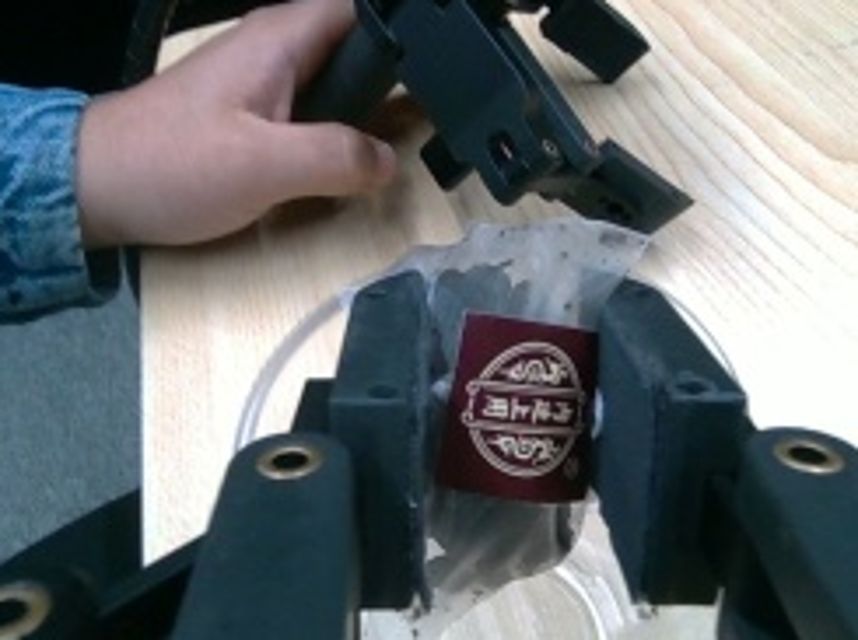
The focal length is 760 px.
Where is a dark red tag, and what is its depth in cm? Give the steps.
Location: (516, 442)
Edge pixels: (508, 498), (537, 322)
Apparent size = √((537 − 508)² + (498 − 322)²) = 178 px
Actual size ≈ 2.1 cm
Depth = focal length × actual size ÷ apparent size = 760 × 2.1 ÷ 178 = 9.0 cm
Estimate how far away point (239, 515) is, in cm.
6.1
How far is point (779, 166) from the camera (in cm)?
26.8
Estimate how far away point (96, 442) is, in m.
1.007
